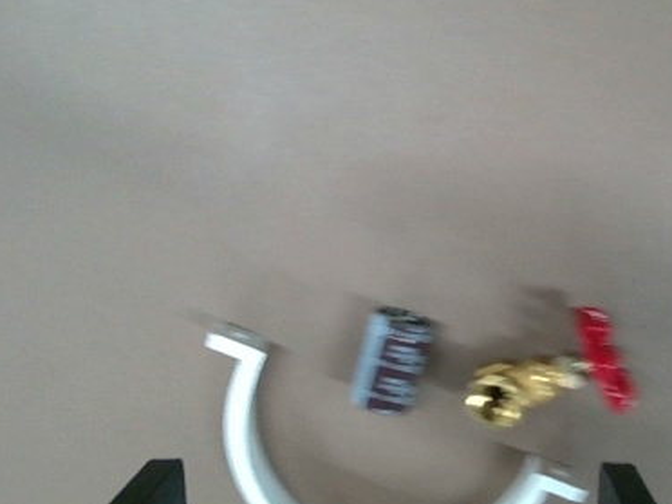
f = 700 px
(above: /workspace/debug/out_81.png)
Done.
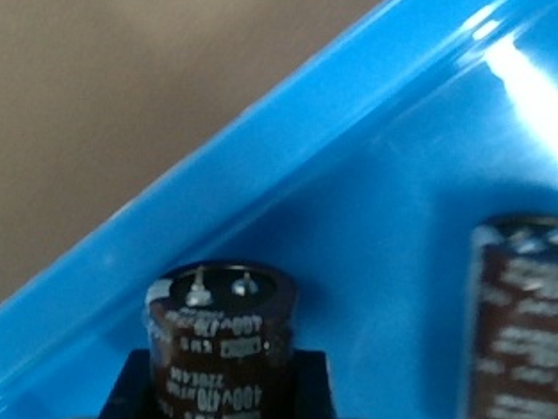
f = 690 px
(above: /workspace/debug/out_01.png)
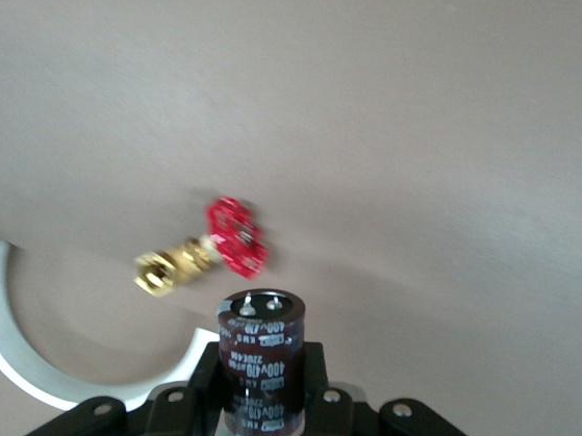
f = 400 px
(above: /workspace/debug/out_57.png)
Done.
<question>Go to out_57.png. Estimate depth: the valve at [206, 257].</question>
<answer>Approximately 24.6cm</answer>
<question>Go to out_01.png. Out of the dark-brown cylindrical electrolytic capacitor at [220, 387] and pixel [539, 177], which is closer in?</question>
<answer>The dark-brown cylindrical electrolytic capacitor at [220, 387]</answer>
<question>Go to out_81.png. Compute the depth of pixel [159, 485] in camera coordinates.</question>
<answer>Approximately 14.4cm</answer>
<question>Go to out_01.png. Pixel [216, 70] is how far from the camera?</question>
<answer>Approximately 15.5cm</answer>
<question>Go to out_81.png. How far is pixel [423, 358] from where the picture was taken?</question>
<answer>Approximately 36.0cm</answer>
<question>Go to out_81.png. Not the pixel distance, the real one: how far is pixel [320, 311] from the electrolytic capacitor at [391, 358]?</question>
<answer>Approximately 4.9cm</answer>
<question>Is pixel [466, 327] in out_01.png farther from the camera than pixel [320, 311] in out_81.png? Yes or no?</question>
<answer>No</answer>
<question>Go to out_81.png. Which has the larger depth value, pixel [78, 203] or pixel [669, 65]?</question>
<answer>Pixel [78, 203]</answer>
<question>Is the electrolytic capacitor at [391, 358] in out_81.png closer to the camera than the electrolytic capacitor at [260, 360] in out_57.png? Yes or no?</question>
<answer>No</answer>
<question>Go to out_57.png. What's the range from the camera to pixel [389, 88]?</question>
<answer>Approximately 25.6cm</answer>
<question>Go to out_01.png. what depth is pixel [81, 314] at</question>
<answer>Approximately 14.2cm</answer>
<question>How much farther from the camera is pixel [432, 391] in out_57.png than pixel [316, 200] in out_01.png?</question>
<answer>12.0cm</answer>
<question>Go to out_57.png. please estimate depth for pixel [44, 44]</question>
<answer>Approximately 26.0cm</answer>
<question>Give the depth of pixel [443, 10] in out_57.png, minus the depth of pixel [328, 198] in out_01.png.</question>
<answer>9.0cm</answer>
